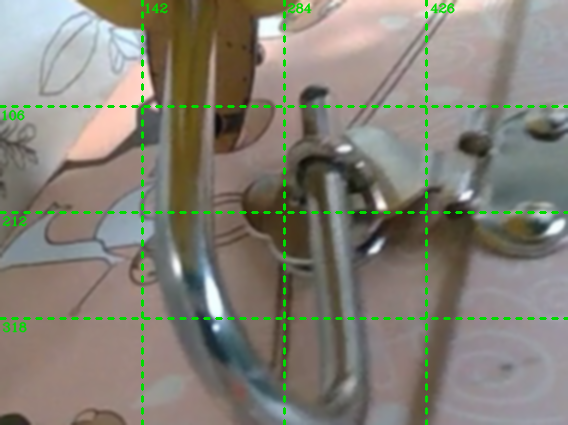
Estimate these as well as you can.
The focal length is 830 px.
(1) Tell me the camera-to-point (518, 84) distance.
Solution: 9.8cm, roughly.
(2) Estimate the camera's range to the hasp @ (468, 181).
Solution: It's roughly 8.5cm from the lens.
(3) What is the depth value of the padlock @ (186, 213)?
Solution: Maybe 6.8cm.
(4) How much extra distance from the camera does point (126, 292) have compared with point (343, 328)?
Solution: Just about 2.5cm.
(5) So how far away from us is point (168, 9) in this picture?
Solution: Somewhere near 8.6cm.
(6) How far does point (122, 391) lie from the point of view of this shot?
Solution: Roughly 8.4cm.
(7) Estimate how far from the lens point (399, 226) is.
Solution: Roughly 8.6cm from the viewpoint.
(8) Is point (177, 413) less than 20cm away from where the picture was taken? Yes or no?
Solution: Yes
